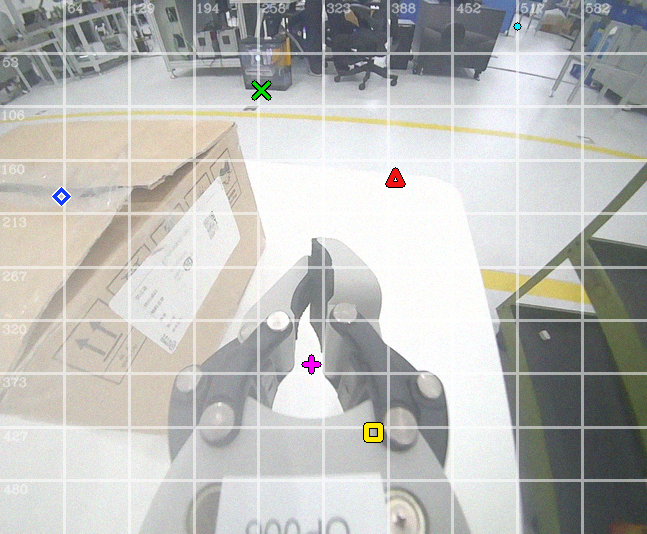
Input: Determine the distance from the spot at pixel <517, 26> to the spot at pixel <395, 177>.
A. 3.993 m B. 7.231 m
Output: B.
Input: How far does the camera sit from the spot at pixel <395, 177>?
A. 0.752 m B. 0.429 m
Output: B.
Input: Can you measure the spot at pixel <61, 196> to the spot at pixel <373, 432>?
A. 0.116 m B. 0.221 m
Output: B.
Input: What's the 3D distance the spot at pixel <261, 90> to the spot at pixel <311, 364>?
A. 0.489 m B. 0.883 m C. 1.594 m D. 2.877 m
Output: D.
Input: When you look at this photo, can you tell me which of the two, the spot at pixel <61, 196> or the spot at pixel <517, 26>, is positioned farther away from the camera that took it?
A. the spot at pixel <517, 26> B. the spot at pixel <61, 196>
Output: A.
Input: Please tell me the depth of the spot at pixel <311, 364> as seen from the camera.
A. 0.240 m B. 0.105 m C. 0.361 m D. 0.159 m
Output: A.
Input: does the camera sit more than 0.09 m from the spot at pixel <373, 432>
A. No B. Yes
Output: A.
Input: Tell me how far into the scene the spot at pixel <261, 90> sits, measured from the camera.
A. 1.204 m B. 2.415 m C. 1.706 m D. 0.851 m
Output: B.
